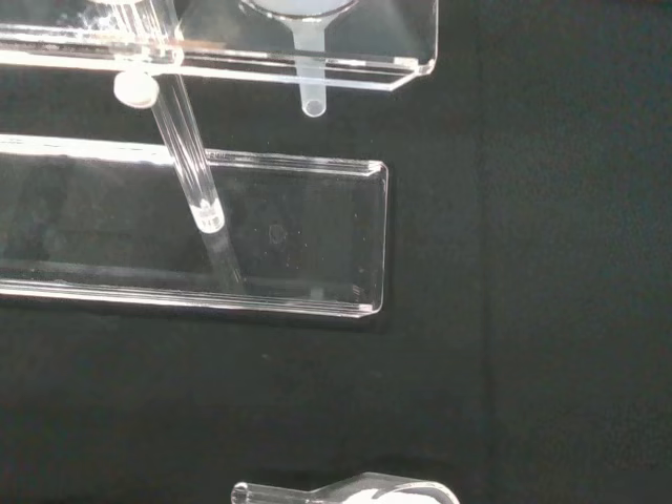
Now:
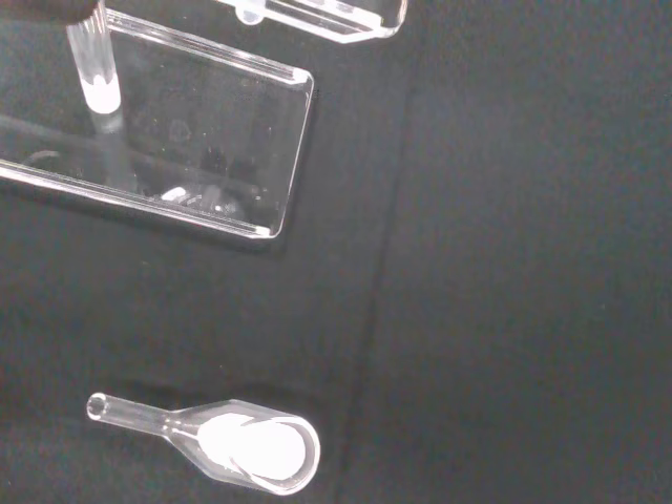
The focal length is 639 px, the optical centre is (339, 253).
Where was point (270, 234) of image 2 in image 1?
[373, 309]
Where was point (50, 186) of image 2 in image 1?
[175, 303]
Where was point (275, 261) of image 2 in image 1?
[383, 335]
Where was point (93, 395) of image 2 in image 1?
[236, 485]
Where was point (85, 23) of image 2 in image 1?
[186, 151]
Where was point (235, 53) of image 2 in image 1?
[314, 160]
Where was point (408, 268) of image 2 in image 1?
[515, 320]
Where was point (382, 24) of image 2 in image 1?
[419, 63]
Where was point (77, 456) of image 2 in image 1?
out of view
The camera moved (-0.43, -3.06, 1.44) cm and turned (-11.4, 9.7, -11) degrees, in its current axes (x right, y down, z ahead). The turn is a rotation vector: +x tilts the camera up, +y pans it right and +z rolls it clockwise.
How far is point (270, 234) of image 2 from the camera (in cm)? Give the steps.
Match in image 1: (373, 309)
Lens distortion: small
With the camera's turn undone = (373, 309) rotated by (11.4, -9.7, 11) degrees = (266, 177)
Shift in y = 177 − 234 = -57 px
Pixels from centre = 177 − 253 = -76 px
Depth = (focal length × move down − pixels from centre × move ahead) / shift = (639 × (-3.06) − (-76) × 1.44) / (-57) = (-1955.34 − (-109.44)) / (-57) = -1845.9 / (-57) = 32.4 cm
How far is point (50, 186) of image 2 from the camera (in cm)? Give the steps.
Match in image 1: (175, 303)
Lens distortion: small
With the camera's turn undone = (175, 303) rotated by (11.4, -9.7, 11) degrees = (57, 129)
Shift in y = 129 − 186 = -57 px
Pixels from centre = 129 − 253 = -124 px
Depth = (focal length × move down − pixels from centre × move ahead) / shift = (639 × (-3.06) − (-124) × 1.44) / (-57) = (-1955.34 − (-178.56)) / (-57) = -1776.78 / (-57) = 31.2 cm
